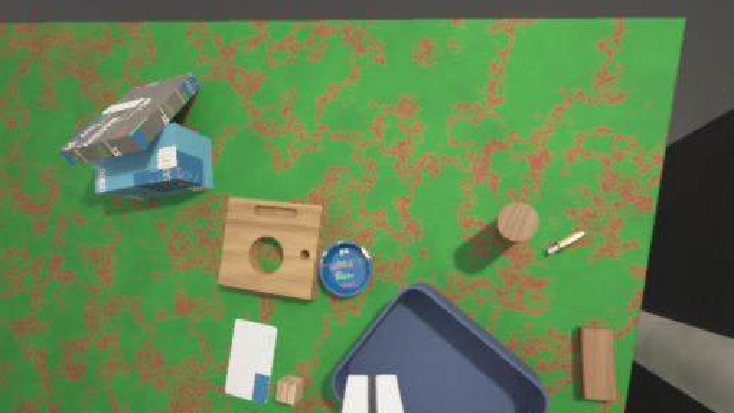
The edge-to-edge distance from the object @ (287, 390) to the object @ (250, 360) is 0.020 meters.
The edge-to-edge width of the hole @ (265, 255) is 0.043 meters.
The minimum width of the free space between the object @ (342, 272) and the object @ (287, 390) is 0.104 meters.
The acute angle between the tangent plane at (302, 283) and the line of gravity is 90 deg.
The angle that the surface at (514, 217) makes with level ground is 0 deg.
